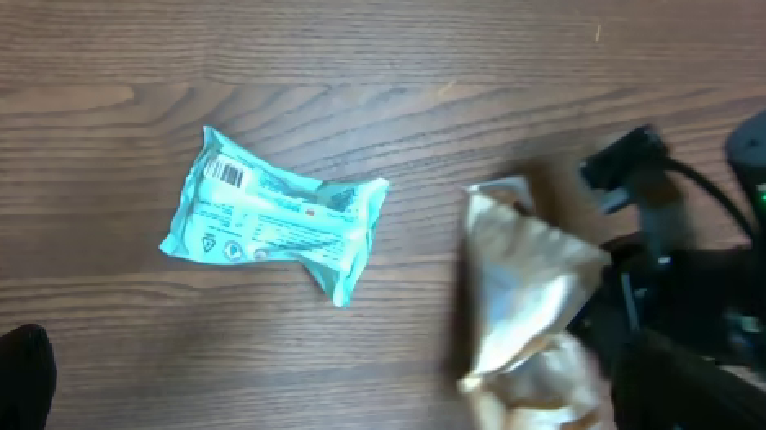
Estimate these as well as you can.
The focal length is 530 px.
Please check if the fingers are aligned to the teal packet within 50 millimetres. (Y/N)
N

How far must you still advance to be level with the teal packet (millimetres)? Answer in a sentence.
The forward distance from the fingertips along the gripper's pointing direction to the teal packet is 211 millimetres.

